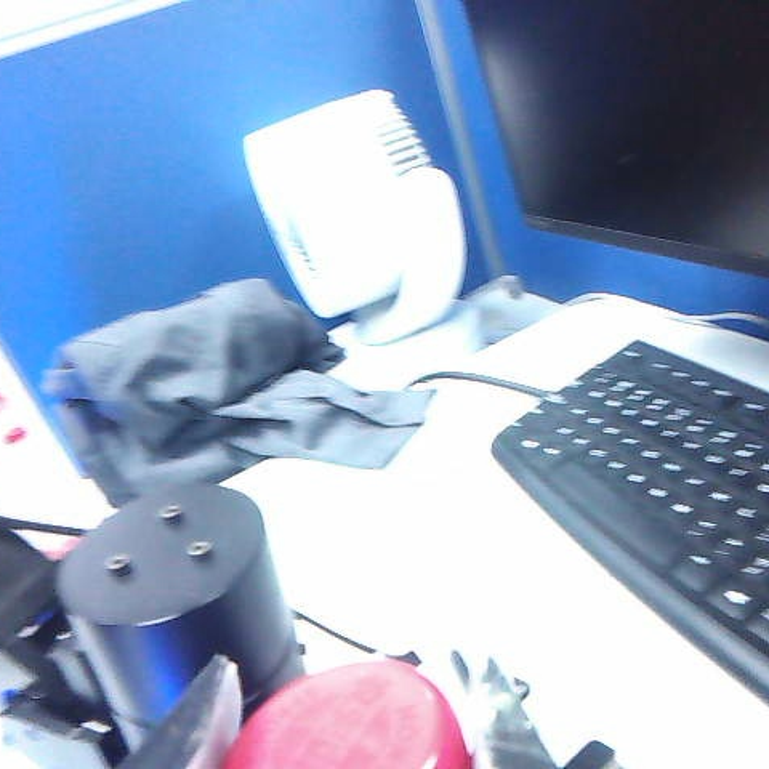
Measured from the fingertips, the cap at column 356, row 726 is 0.011 metres away.
